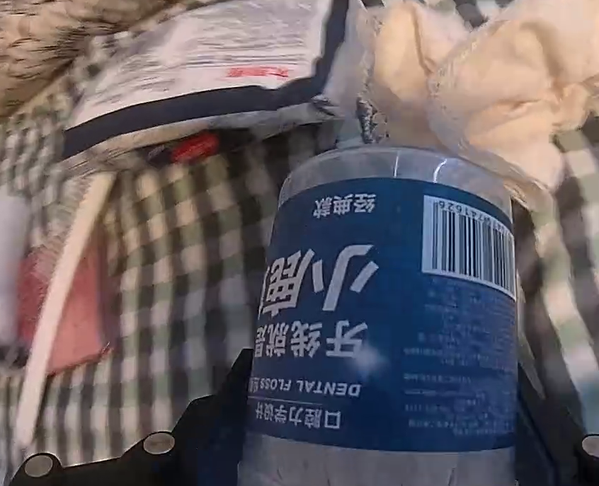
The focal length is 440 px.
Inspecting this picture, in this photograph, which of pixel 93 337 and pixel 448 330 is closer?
pixel 448 330

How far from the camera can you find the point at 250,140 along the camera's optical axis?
148 millimetres

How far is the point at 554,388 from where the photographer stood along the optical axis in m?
0.100

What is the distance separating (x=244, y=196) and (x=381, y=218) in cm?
9.4

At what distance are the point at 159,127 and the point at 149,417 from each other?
104 millimetres

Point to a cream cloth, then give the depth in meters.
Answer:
(521,76), 0.093 meters

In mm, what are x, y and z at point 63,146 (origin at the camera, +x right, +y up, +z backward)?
(-93, 36, -149)

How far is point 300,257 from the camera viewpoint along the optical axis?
3.28 inches

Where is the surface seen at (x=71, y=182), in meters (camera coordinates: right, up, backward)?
(-0.121, 0.031, -0.205)

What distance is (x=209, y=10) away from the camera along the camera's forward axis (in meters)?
0.160

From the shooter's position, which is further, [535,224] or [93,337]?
[93,337]

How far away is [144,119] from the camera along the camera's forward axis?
0.435 ft

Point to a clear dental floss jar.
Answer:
[386,373]

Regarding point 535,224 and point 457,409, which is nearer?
point 457,409

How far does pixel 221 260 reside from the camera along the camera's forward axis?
0.161 meters

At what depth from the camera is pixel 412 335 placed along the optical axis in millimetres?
71

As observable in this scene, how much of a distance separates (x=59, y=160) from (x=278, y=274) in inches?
7.63

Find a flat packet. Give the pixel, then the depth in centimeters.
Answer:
[224, 61], 13.4 centimeters

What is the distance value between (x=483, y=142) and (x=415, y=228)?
4.0 cm

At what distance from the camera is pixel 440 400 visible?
0.068m
